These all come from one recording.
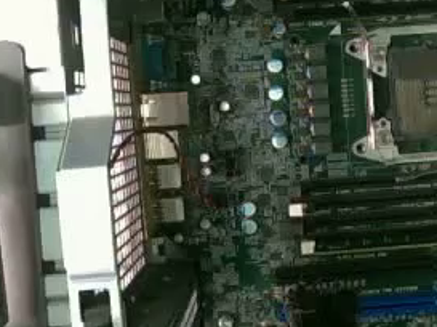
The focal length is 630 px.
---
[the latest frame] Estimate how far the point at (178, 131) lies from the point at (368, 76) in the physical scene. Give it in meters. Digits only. 0.107
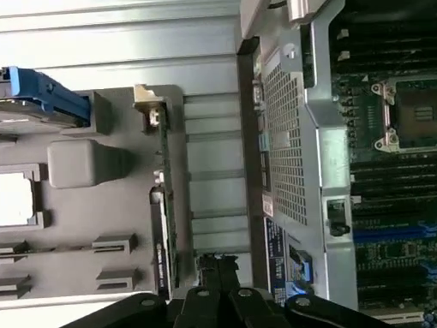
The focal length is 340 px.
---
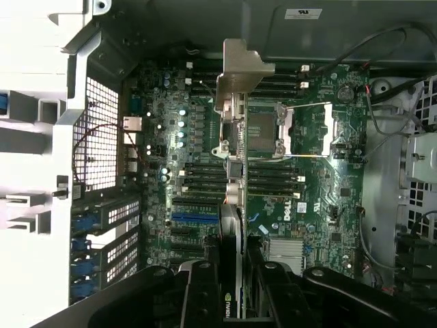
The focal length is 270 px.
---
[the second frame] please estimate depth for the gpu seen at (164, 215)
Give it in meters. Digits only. 0.264
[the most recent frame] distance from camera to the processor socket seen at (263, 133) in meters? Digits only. 0.343
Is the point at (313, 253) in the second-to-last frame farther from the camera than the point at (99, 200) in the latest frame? No
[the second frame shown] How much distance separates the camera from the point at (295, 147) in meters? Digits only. 0.220
